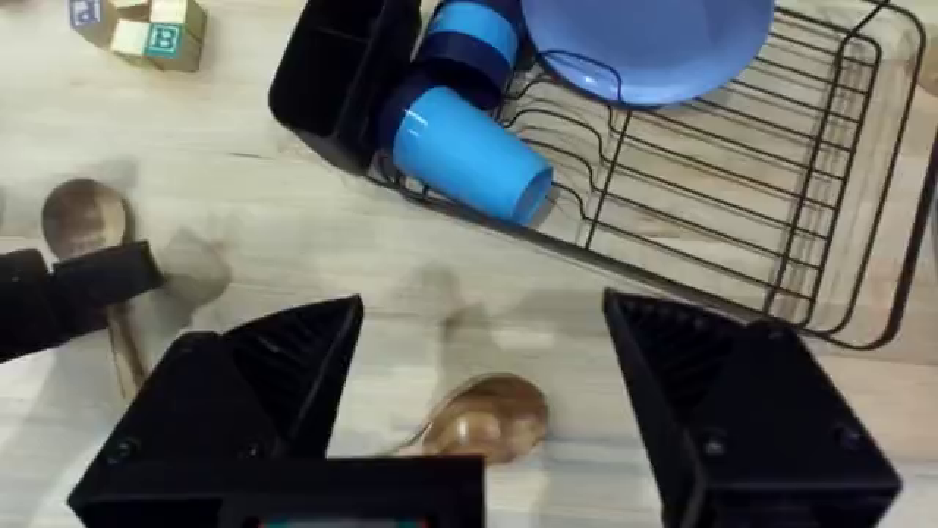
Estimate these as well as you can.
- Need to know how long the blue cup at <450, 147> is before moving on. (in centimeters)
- Around 13.5 cm.
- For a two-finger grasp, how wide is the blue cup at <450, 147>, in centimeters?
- Around 6.3 cm.
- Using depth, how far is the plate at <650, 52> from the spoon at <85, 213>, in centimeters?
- Around 49.6 cm.
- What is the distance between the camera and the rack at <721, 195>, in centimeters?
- Around 47.1 cm.
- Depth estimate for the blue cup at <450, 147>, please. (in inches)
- Around 14.8 in.
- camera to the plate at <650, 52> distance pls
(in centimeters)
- Around 43.0 cm.
